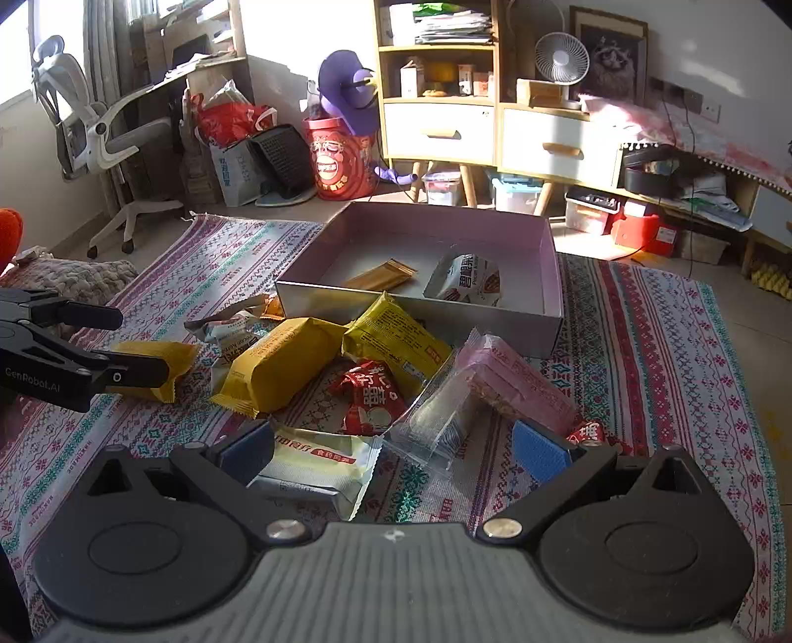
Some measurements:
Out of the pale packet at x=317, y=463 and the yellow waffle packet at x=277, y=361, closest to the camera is the pale packet.
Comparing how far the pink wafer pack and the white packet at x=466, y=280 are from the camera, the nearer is the pink wafer pack.
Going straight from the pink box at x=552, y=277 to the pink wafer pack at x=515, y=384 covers 14.8 centimetres.
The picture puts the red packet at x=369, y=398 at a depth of 23.6 centimetres.
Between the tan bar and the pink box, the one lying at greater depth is the tan bar.
